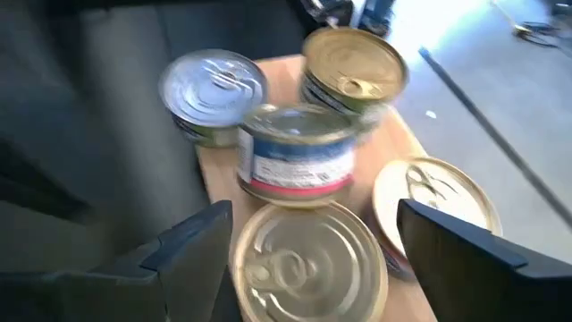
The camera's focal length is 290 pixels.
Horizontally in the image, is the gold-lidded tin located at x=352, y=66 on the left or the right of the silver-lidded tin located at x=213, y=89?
right
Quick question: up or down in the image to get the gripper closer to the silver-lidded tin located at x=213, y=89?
up
